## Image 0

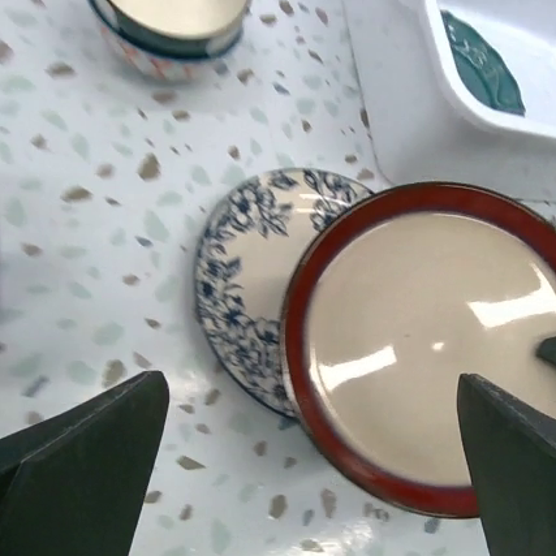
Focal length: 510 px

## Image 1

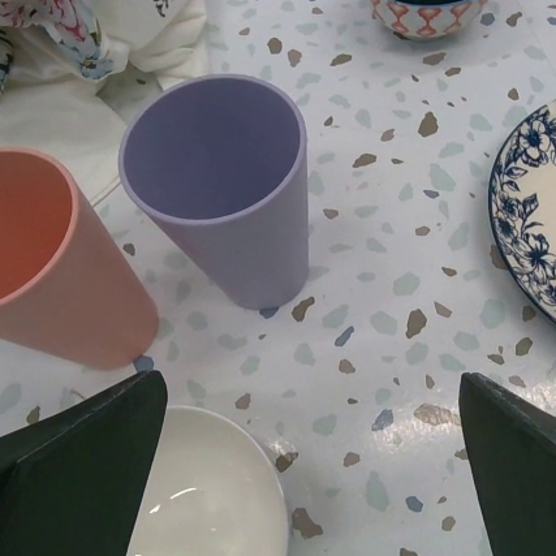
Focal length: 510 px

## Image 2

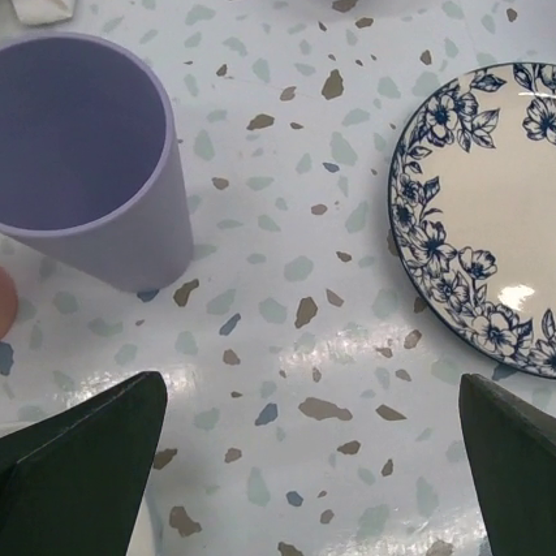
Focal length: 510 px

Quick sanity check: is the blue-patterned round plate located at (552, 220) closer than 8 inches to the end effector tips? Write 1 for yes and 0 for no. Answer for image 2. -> 0
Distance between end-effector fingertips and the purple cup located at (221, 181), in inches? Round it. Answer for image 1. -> around 7 inches
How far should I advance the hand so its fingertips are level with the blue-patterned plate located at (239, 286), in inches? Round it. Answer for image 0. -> around 7 inches
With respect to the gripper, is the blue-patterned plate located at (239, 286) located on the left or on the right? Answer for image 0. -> left
